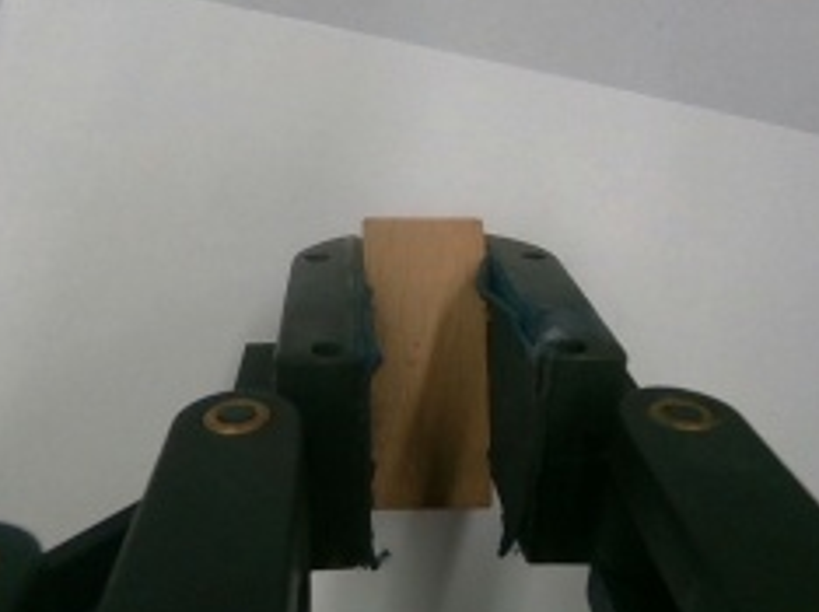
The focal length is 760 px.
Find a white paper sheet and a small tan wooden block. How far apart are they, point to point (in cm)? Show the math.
White paper sheet: at (190, 134), depth ≈ 11.8 cm
Small tan wooden block: at (421, 253), depth ≈ 10.3 cm
Gap in the image plane ≈ 4.1 cm
Depth gap = 11.8 - 10.3 = 1.5 cm
Straight-line distance = √(gap in the image plane² + depth gap²) = √(4.1² + 1.5²) = 4.4 cm
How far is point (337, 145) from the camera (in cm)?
11.9
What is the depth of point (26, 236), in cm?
11.6
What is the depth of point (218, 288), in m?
0.115
